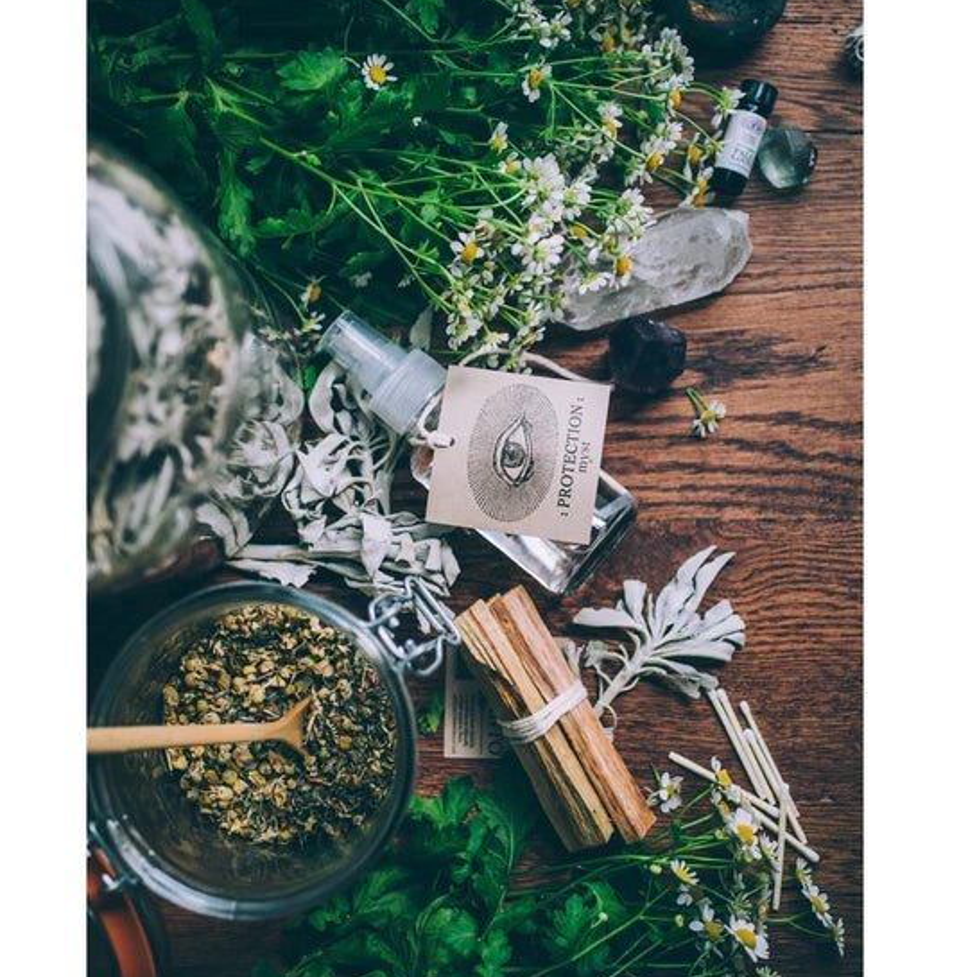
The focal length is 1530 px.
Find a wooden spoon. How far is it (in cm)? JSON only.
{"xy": [201, 734], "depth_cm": 47.1}
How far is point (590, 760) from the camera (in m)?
0.53
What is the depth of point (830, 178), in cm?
55.9
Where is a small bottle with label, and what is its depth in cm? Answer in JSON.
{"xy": [416, 413], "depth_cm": 53.3}
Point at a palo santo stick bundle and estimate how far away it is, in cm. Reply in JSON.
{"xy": [556, 725], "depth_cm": 52.5}
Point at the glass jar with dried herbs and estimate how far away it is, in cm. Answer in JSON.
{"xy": [176, 386], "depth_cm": 45.6}
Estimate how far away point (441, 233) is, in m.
0.51
